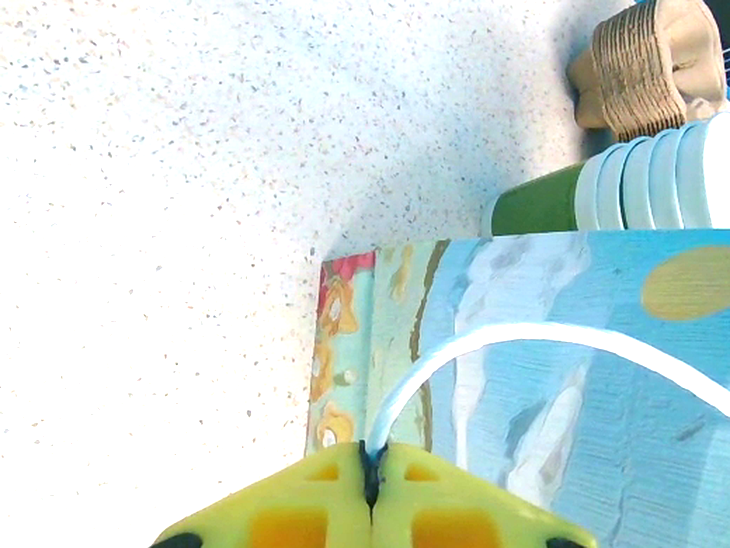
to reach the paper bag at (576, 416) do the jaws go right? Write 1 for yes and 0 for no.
1
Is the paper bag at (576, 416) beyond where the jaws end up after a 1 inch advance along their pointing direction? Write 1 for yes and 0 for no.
1
